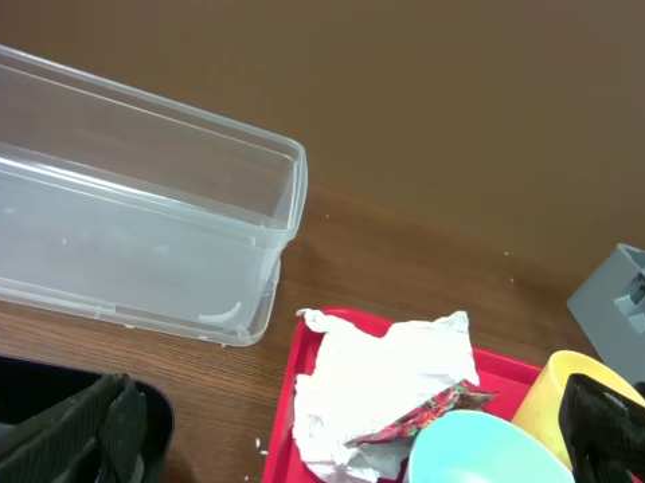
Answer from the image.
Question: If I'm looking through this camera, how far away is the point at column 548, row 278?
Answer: Maybe 61.6 centimetres.

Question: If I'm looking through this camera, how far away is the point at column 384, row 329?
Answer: Maybe 37.7 centimetres.

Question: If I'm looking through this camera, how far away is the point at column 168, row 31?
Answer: Maybe 54.1 centimetres.

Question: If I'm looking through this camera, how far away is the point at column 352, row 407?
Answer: Maybe 29.0 centimetres.

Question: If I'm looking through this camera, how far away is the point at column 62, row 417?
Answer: Maybe 7.5 centimetres.

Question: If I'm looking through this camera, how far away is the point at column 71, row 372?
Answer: Maybe 22.5 centimetres.

